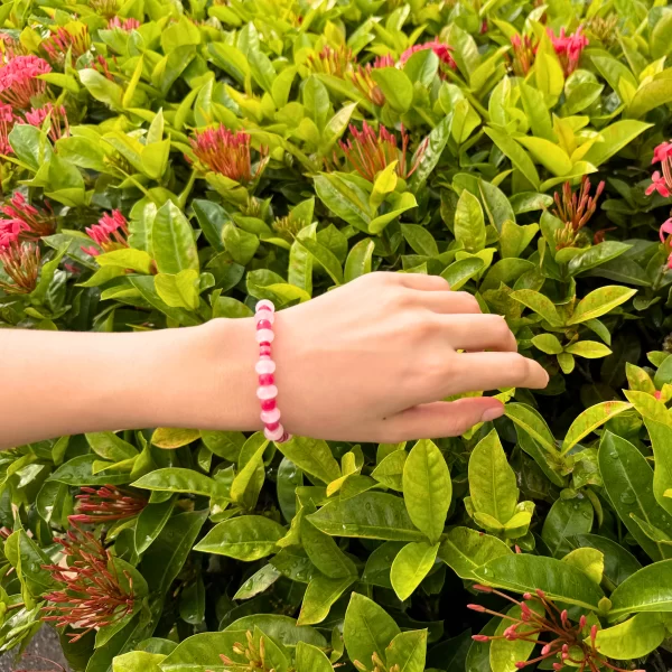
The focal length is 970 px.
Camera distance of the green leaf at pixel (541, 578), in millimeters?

The depth is 405 millimeters.

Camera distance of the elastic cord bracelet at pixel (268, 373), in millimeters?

The depth is 432 millimeters.

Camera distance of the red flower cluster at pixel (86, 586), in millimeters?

The depth is 487 millimeters.

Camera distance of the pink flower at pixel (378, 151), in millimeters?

The depth is 578 millimeters.

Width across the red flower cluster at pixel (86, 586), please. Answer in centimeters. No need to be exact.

Looks like 5 centimeters.

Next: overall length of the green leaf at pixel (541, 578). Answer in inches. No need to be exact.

Probably 3 inches.

